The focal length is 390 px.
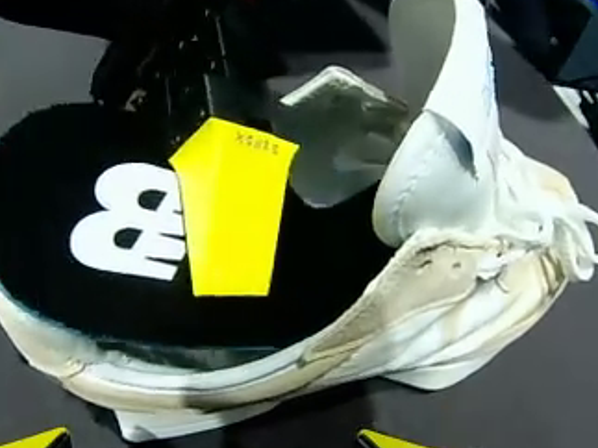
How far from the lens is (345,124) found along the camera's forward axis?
127mm

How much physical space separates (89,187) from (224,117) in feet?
0.108

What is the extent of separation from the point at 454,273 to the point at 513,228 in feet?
0.111

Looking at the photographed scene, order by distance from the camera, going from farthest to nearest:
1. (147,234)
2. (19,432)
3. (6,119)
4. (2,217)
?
(6,119), (19,432), (147,234), (2,217)

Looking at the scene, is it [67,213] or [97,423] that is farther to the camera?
[97,423]

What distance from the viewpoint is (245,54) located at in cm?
9.8

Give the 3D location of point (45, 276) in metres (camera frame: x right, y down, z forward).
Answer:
(-0.047, 0.008, 0.061)

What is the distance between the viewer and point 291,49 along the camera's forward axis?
30.7 cm

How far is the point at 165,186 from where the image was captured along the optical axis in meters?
0.087

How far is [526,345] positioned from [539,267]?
0.075m

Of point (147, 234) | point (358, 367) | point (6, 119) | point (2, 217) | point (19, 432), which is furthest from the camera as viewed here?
point (6, 119)

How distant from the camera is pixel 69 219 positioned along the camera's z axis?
0.224 ft

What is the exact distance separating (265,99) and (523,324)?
0.498ft

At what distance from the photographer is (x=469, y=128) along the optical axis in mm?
73

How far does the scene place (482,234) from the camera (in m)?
0.102

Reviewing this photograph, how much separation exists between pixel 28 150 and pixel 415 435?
198 millimetres

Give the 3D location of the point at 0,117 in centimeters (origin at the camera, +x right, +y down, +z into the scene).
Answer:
(-24.3, -10.5, 25.5)

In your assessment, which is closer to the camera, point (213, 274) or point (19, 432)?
point (213, 274)

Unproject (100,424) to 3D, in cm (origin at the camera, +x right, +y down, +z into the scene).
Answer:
(-9.6, 9.7, 15.6)

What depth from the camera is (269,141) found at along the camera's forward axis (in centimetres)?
9.0

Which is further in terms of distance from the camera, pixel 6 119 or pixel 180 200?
pixel 6 119

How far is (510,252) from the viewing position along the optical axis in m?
0.114

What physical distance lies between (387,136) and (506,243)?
5.3 centimetres
